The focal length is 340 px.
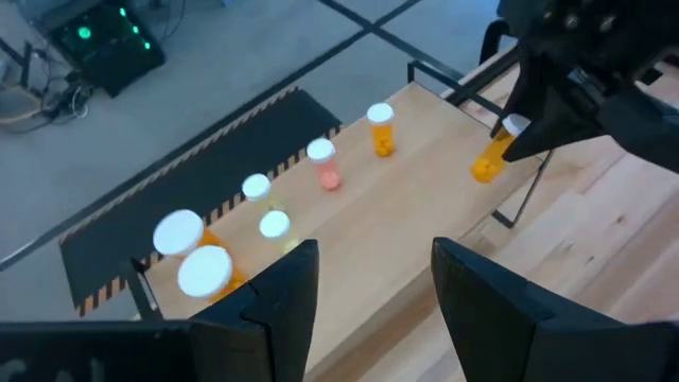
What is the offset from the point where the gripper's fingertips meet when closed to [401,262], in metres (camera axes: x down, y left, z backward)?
(0.047, -0.046, -0.222)

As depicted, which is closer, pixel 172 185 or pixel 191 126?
pixel 172 185

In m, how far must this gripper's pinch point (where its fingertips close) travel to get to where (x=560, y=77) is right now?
0.22

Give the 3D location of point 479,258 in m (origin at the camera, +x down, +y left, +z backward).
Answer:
(0.016, -0.035, -0.088)

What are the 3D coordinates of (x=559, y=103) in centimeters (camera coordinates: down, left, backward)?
(-6.0, -14.2, -22.3)

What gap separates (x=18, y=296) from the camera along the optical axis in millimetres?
1547

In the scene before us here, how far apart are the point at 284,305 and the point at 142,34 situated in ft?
8.89

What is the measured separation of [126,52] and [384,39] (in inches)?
65.11

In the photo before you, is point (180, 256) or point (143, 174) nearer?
point (180, 256)

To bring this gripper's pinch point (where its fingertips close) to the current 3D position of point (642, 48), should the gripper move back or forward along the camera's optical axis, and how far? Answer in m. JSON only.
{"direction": "forward", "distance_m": 0.088}

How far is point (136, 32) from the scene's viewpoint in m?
2.18

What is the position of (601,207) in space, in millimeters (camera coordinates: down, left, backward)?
(18, -361, -476)

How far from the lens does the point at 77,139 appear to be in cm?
207.8

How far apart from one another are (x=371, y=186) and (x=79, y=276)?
1733 millimetres

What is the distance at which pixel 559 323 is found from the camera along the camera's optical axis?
0.06 m

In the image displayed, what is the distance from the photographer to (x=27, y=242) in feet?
5.61

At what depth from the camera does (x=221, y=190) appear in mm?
1658

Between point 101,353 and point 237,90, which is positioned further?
point 237,90

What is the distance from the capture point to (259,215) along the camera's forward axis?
1.271 ft

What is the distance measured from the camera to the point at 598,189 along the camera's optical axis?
1.609 feet

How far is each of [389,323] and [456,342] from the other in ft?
1.24

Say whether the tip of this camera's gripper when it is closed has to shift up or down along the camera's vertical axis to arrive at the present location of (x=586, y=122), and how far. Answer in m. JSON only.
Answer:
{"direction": "up", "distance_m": 0.065}

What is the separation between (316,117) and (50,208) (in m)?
1.50

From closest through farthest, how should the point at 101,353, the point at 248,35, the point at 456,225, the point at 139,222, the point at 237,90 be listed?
the point at 101,353 → the point at 456,225 → the point at 139,222 → the point at 237,90 → the point at 248,35

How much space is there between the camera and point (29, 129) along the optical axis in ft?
7.25

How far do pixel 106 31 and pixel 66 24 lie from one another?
0.19 meters

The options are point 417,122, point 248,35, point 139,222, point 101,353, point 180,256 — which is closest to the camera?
point 101,353
